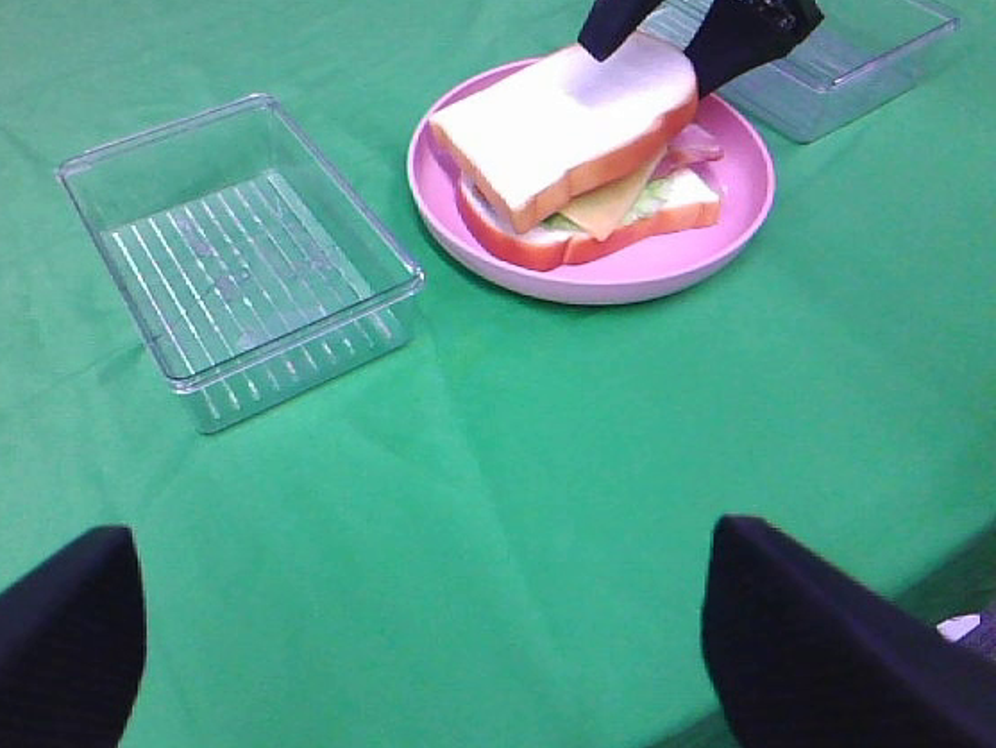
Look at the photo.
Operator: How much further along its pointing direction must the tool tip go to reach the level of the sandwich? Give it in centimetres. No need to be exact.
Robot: approx. 38 cm
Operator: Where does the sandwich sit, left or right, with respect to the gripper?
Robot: right
